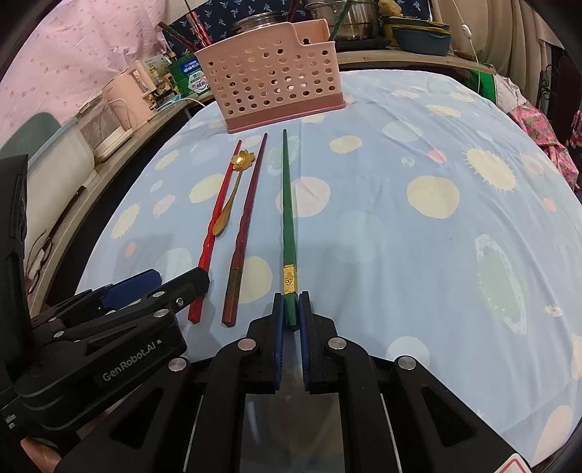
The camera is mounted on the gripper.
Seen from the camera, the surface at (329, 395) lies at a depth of 0.093 m.
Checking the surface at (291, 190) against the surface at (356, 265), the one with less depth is the surface at (356, 265).
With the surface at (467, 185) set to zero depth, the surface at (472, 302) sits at -0.045 m.
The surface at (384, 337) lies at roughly 0.104 m from the camera.
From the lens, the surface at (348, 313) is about 0.117 m away.
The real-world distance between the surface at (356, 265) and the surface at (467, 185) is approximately 0.126 m.
